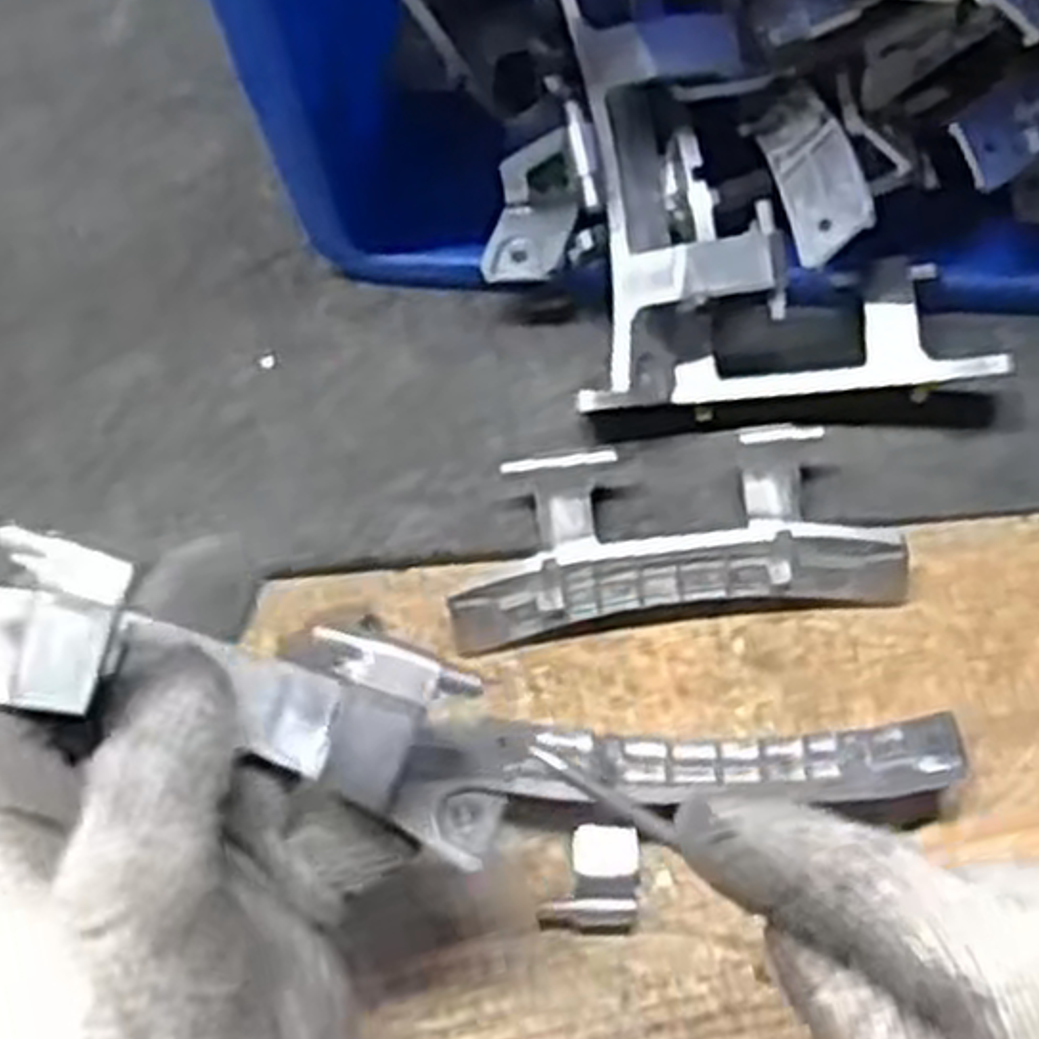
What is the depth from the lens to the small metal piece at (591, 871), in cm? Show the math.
Opposite edges: (590, 821), (590, 935)
True span parallel to the image plane ≈ 3.6 cm
Apparent span = 935 − 821 = 114 px
Focal length ≈ 1480 px
Distance from the camera = focal length × true span / apparent span = 1480 × 3.6 / 114 = 46.7 cm
